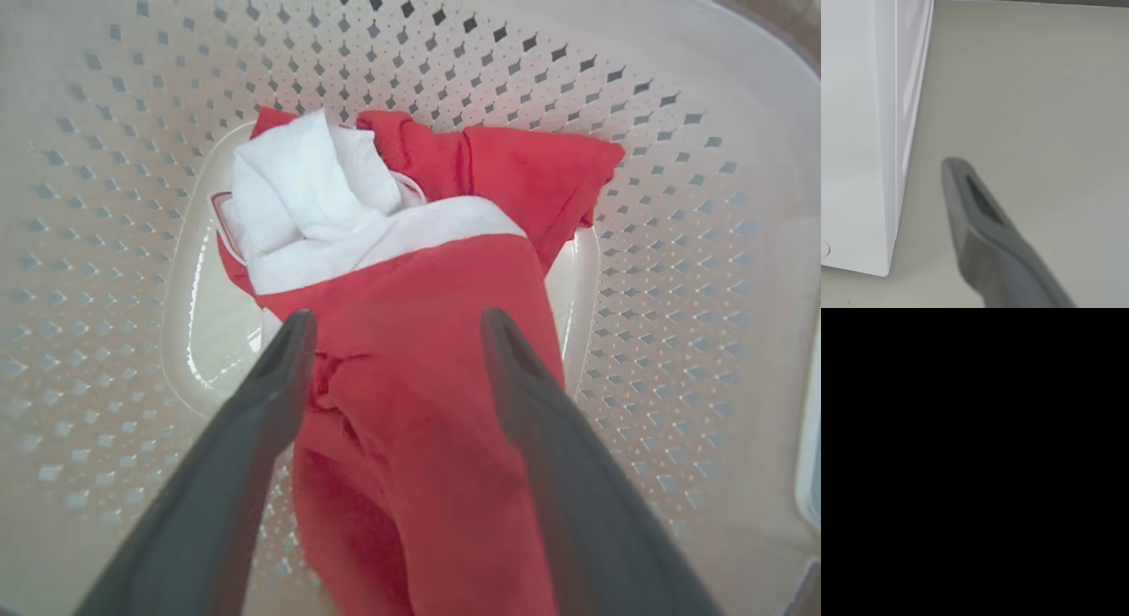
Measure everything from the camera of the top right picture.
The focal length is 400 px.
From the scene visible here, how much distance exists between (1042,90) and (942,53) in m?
0.178

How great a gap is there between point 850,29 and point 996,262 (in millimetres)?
131

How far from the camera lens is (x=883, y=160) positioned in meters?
0.261

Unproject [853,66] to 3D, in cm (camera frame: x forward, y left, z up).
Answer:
(19.0, 5.9, 4.4)

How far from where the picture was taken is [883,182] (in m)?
0.274

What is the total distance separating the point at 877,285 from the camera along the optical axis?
0.442 meters

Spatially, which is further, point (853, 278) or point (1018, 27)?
point (1018, 27)

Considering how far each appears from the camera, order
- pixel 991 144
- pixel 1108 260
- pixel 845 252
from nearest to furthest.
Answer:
pixel 845 252 < pixel 1108 260 < pixel 991 144

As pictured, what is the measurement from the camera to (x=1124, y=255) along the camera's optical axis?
51.5 centimetres

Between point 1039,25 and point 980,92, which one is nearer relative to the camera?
point 980,92

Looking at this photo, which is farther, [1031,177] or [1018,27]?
[1018,27]

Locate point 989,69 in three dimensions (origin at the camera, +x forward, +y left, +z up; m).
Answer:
(0.693, -0.023, 0.141)

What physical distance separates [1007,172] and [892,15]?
0.382m

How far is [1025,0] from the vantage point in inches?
32.15

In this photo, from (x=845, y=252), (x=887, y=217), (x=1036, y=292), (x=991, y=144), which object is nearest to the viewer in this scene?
(x=1036, y=292)

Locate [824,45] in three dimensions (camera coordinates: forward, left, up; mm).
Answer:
(179, 70, 52)

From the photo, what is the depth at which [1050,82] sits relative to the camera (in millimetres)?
686

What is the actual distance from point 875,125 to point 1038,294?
167 millimetres

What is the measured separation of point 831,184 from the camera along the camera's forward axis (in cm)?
27.8

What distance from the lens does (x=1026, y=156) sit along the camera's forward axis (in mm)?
588

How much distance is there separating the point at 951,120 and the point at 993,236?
530 millimetres

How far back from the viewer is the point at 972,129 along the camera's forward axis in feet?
1.996

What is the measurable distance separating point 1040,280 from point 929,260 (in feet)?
1.340
